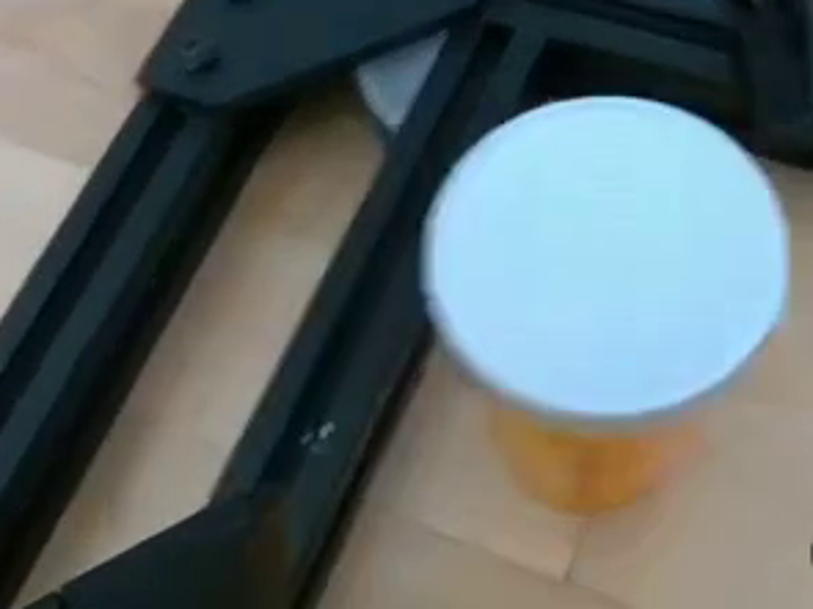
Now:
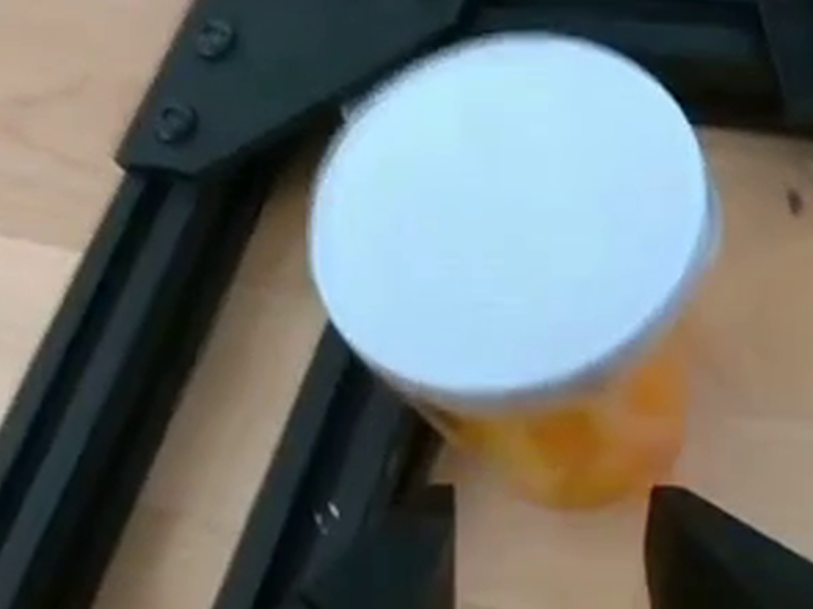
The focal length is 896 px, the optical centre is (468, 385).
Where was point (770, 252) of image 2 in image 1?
hidden
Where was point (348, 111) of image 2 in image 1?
[365, 75]
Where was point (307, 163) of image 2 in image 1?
[311, 113]
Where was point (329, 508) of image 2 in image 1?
[318, 430]
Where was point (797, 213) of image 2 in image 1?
hidden
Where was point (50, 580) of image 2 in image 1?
[40, 469]
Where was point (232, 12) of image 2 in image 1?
out of view
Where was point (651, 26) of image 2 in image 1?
[647, 36]
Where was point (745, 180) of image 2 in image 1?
hidden
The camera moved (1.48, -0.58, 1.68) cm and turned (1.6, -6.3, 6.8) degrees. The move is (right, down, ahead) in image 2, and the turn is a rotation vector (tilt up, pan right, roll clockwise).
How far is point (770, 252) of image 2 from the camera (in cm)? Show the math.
Match in image 1: hidden, so can't triangulate
Depth ≈ 16.2 cm
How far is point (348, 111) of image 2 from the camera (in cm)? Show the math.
Match in image 1: (365, 75)
Lens distortion: small
Corrected for the turn = (365, 75) rotated by (-1.6, 6.3, -6.8) degrees = (430, 114)
Shift in x = 430 − 348 = 82 px
Pixels from centre = 430 − 468 = -38 px
Depth = (focal length × move right − pixels from centre × move ahead) ÷ shift = (896 × 1.48 − (-38) × 1.68) ÷ 82 = (1326.08 − (-63.84)) ÷ 82 = 1389.92 ÷ 82 = 17.0 cm
